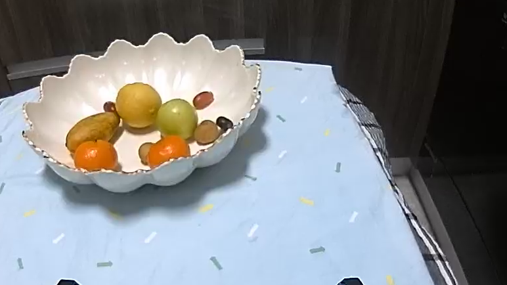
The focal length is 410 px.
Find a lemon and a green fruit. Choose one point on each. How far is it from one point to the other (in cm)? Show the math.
Lemon: pixel (138, 101), depth ≈ 46.6 cm
Green fruit: pixel (178, 119), depth ≈ 45.3 cm
Difference across the image ≈ 5.4 cm
Depth difference = 46.6 - 45.3 = 1.3 cm
Distance = sqrt(difference across the image^2 + depth difference^2) = sqrt(5.4^2 + 1.3^2) = 5.6 cm
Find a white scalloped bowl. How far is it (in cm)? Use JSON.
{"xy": [175, 68], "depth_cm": 55.8}
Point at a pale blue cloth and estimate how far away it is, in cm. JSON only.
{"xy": [207, 279], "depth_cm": 34.0}
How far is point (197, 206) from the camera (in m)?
0.406
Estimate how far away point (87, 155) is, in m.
0.414
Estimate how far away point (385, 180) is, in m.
0.393
